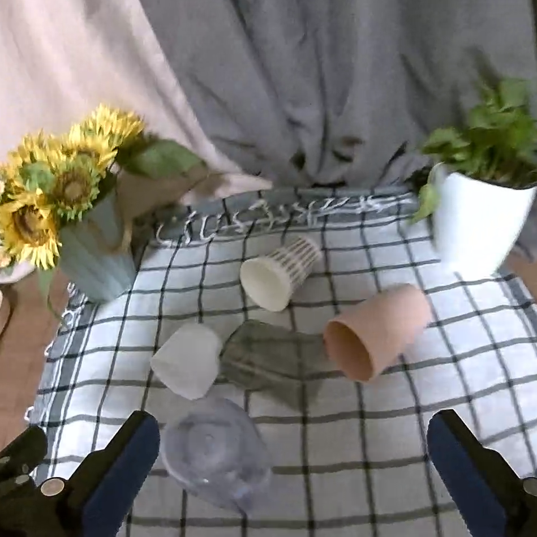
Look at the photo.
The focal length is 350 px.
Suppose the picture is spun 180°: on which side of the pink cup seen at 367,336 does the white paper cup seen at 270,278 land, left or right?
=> right
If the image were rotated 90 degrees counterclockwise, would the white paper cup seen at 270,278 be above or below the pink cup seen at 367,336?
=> below
